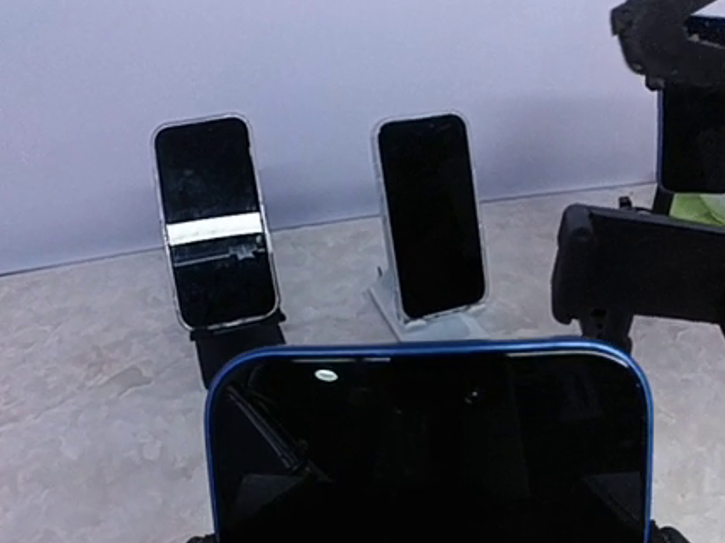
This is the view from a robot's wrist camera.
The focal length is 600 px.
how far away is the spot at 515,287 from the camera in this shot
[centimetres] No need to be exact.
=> 53
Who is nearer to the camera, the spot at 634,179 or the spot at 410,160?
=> spot at 410,160
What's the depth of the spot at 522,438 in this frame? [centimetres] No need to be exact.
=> 8
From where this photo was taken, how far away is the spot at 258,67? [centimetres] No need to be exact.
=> 56
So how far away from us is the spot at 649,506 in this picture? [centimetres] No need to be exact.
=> 8
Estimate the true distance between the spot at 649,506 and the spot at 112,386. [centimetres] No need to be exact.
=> 44
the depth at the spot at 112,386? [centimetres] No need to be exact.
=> 44
